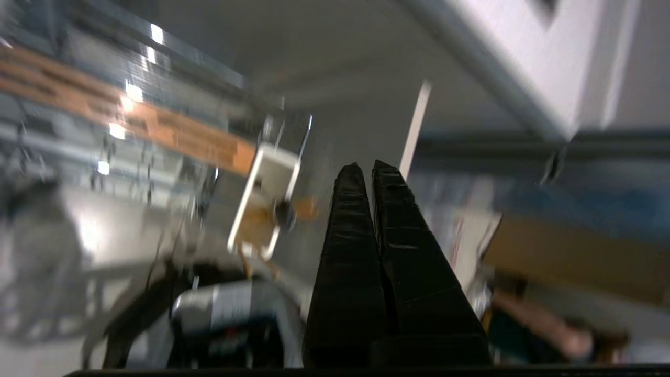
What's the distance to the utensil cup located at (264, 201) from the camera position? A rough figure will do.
55 cm
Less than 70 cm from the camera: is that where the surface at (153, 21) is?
yes
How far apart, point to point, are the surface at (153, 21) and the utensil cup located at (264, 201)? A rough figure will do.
33 cm
